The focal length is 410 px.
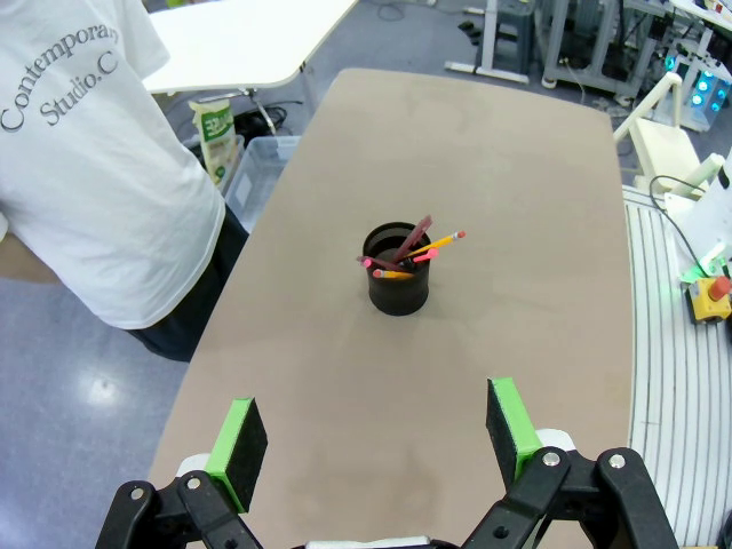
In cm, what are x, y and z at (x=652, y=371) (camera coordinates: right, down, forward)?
(50.7, 15.4, 60.8)

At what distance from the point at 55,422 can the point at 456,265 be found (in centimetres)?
190.2

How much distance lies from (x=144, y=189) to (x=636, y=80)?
2.559 metres

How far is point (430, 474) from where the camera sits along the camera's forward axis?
45.4cm

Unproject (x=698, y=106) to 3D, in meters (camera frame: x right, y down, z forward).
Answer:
(2.299, -1.238, 2.032)

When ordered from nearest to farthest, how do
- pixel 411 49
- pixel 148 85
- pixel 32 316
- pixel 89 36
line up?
pixel 89 36 < pixel 148 85 < pixel 32 316 < pixel 411 49

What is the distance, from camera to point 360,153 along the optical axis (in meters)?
0.710

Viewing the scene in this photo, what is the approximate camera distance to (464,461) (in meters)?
0.457

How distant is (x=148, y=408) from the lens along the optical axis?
1.465m

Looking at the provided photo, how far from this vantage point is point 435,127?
73.2 cm

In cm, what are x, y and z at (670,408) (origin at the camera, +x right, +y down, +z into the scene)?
(53.2, 21.8, 57.0)

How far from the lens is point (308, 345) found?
0.545 meters

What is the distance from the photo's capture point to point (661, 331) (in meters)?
0.641

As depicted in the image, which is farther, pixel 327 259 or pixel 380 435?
pixel 327 259

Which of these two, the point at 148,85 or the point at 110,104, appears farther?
the point at 148,85

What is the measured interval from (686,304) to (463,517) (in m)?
0.616

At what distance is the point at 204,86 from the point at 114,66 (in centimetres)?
47.7

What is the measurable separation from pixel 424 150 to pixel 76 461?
5.945ft

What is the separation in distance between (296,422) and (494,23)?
238.6cm

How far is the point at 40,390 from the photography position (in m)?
1.524

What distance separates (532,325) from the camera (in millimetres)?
533

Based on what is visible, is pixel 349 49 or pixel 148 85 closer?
pixel 148 85

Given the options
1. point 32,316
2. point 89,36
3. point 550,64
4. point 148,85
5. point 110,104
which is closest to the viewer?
point 89,36
